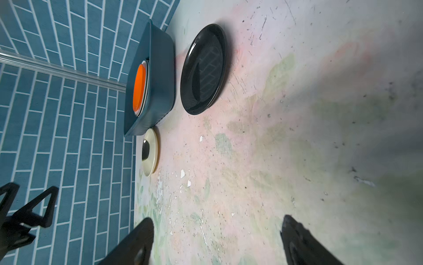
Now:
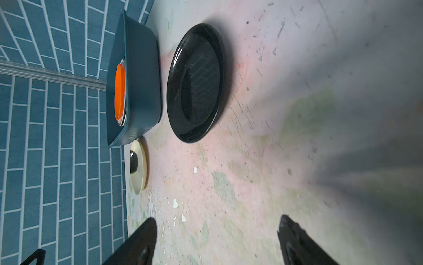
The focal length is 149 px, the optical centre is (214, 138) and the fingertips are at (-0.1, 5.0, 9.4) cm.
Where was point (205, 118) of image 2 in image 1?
[211, 93]
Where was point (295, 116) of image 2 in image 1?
[272, 77]
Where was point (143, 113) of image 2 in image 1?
[160, 99]
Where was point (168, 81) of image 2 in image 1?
[182, 73]
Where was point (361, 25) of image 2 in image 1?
[308, 14]
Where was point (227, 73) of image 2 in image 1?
[228, 57]
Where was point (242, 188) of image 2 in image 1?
[237, 139]
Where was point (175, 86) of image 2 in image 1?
[188, 75]
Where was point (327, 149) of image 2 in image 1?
[291, 93]
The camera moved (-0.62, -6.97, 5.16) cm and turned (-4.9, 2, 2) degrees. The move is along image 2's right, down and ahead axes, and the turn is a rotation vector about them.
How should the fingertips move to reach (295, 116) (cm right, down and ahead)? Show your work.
In image 1: (272, 77)
Lens distortion: small, but non-square pixels can throw off triangulation
Depth by eye ≈ 12.5 cm
Right of the camera ≈ 6.7 cm
Down from the camera ≈ -1.7 cm
From the fingertips = (right, down, depth) − fingertips = (6.7, -1.7, 12.5) − (-0.1, 5.0, 9.4) = (6.8, -6.7, 3.1) cm
Would closing now pinch that exact spot? no
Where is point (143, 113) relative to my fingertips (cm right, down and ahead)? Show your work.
In image 1: (160, 99)
Lens distortion: small, but non-square pixels can throw off triangulation
Depth by eye ≈ 30.0 cm
Right of the camera ≈ -14.3 cm
Down from the camera ≈ -4.7 cm
From the fingertips = (right, down, depth) − fingertips = (-14.3, -4.7, 30.0) − (-0.1, 5.0, 9.4) = (-14.2, -9.7, 20.6) cm
Would closing now pinch that exact spot? no
